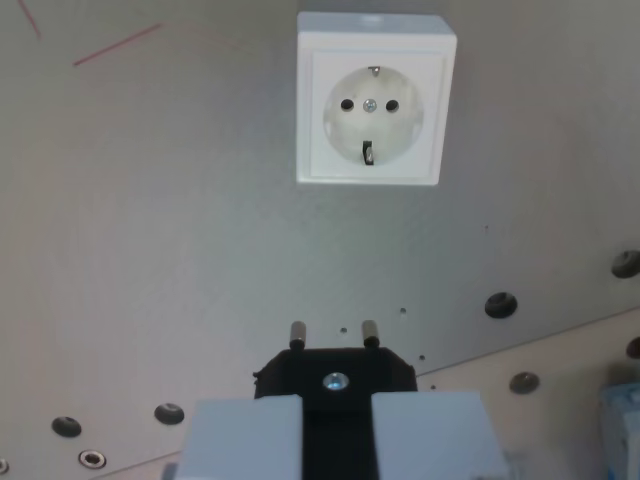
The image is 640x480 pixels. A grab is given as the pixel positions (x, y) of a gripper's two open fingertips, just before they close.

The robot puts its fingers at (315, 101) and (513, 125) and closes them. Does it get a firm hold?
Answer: No

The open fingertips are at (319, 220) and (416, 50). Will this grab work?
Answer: No

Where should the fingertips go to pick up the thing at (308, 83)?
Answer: [[271, 95], [460, 99]]

